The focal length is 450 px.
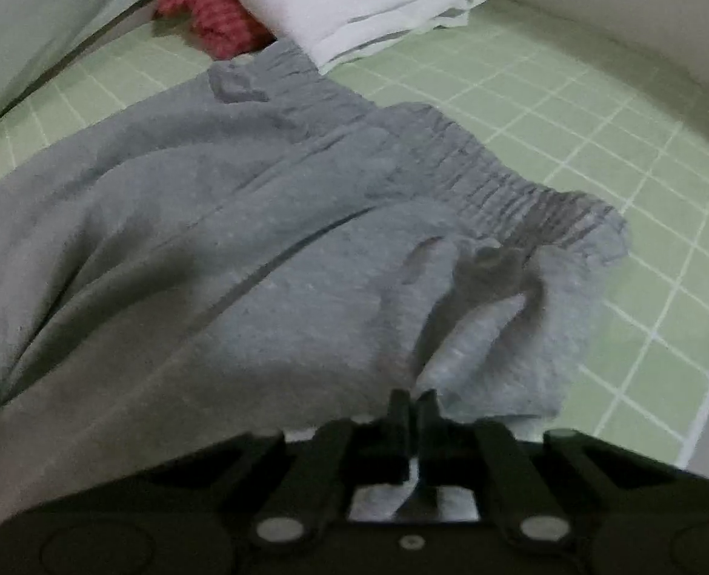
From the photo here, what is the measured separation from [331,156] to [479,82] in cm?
15.3

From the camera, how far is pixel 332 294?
0.653 feet

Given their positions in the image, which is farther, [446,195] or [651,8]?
[651,8]

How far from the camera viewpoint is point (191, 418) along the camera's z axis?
171mm

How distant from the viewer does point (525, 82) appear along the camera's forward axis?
30.4cm

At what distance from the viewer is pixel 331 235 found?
214 millimetres

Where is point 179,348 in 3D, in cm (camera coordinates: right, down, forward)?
(-7.7, 2.6, 18.8)

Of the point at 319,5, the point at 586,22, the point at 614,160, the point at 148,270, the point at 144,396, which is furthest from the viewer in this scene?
the point at 586,22

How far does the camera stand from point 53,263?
22.6 centimetres

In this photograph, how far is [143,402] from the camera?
0.566 feet

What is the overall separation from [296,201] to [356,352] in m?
0.083

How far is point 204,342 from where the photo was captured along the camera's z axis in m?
0.186

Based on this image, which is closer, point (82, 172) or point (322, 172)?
point (322, 172)

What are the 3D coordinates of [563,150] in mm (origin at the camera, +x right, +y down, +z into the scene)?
(129, -87, 254)

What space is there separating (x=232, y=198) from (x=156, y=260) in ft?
0.172

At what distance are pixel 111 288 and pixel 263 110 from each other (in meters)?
0.148

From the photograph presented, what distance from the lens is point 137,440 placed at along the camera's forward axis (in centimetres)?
16.5

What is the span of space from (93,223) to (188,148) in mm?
80

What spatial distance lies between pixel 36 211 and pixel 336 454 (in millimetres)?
305

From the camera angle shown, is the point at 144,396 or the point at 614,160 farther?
the point at 614,160

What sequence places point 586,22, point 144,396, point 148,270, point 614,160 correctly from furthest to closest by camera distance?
1. point 586,22
2. point 614,160
3. point 148,270
4. point 144,396

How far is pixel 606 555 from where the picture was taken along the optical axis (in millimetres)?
42

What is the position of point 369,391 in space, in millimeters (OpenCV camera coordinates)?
(5, 40, 172)
